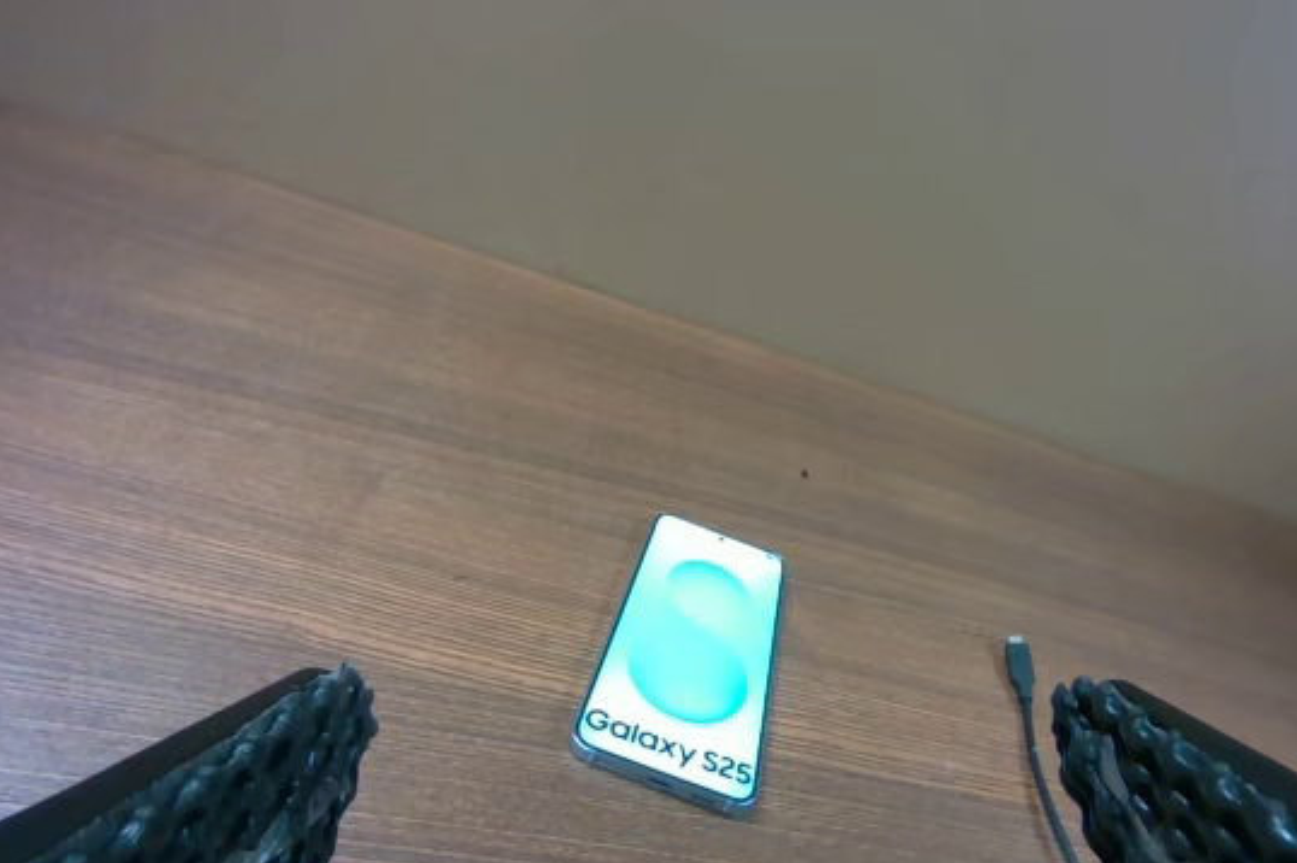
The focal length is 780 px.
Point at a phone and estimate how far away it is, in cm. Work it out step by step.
Position in the image: (671, 714)
Endpoints: (612, 632), (770, 691)
Span in the image = √((770 − 612)² + (691 − 632)²) = 169 px
Actual span ≈ 6.9 cm
Distance = focal length × actual span ÷ span in the image = 780 × 6.9 ÷ 169 = 31.8 cm
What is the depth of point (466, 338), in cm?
47.8
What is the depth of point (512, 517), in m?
0.361
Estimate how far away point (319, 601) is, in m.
0.286
